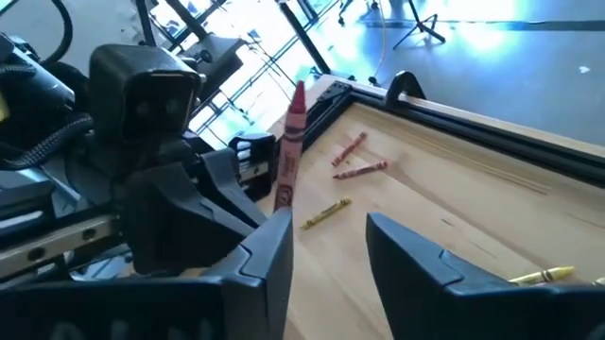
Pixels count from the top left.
From the lens, the red paper-wrapped crayon @ (369, 169) is about 47.0 cm away.
For the fingers to line up with the yellow crayon @ (345, 201), the hand should shift 4.4 cm right.
Looking through the camera, the yellow crayon @ (345, 201) is about 45.2 cm away.
To center on the red paper-wrapped crayon @ (369, 169), the arm must translate right.
